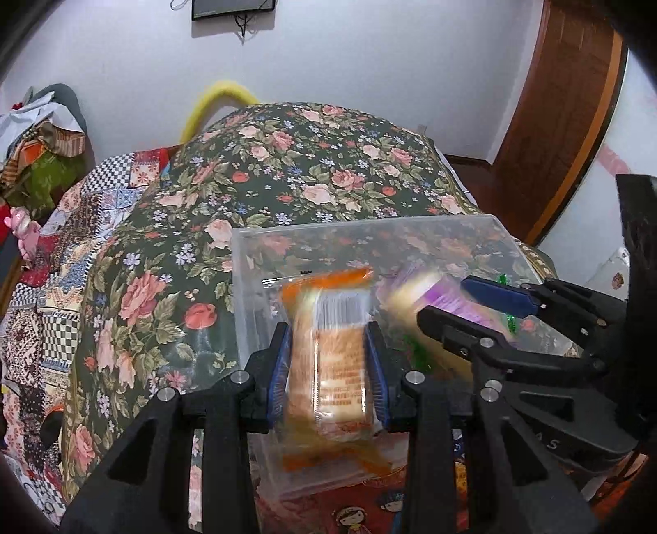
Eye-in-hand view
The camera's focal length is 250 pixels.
Query: Less than 50 mm from the camera: is that where pixel x=323, y=382 is? Return a boolean.
Result: False
Query: From pixel x=160, y=185, how far is pixel x=218, y=98 (mm)? Just the number.
Result: 987
Query: Estimate the extra distance from the camera to pixel x=507, y=239 compared with pixel x=527, y=353. (Unit: mm) Just the number.
Result: 130
Query: I'm wondering how far pixel x=507, y=239 is from pixel x=462, y=109. (Unit: mm) Just the number.
Result: 1828
Query: farther from camera: pixel x=462, y=109 or pixel x=235, y=298?
Result: pixel x=462, y=109
Query: Next, the distance between pixel x=235, y=298 and pixel x=527, y=353. (Unit: mm) Just the number.
Result: 147
Query: What's the depth of pixel x=218, y=98 in this frame (mm)? Just the number.
Result: 1014
Query: What's the depth to pixel x=160, y=185 (mm)? Just the number.
Result: 390
